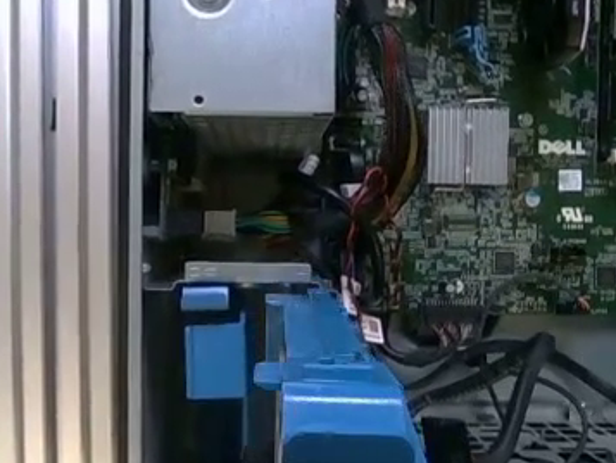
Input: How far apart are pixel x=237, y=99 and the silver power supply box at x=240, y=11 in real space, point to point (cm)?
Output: 2.9cm
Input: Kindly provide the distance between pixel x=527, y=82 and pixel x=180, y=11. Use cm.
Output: 22.5cm
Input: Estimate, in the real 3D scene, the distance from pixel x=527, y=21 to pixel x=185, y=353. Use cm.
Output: 24.9cm
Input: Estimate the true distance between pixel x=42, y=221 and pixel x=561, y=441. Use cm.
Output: 30.4cm
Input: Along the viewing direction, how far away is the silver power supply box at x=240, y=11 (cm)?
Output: 23.0cm
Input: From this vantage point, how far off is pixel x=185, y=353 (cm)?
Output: 25.2cm
